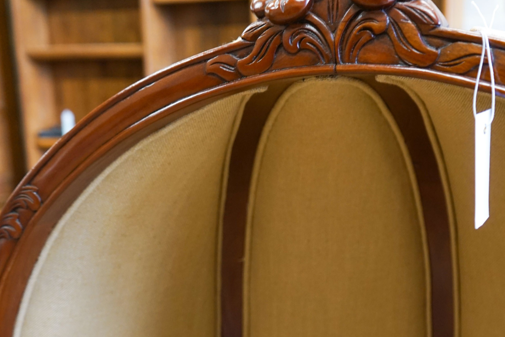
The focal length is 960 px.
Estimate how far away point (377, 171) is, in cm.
107.6
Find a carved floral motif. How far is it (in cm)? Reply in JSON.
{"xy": [346, 19], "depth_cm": 77.9}
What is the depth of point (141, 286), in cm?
105.9
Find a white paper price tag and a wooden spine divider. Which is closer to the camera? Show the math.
White paper price tag: pixel (482, 130), depth ≈ 76.6 cm
Wooden spine divider: pixel (433, 230), depth ≈ 108.1 cm
Compare the depths: 76.6 < 108.1
Closer to the camera: white paper price tag
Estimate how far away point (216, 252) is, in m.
1.139
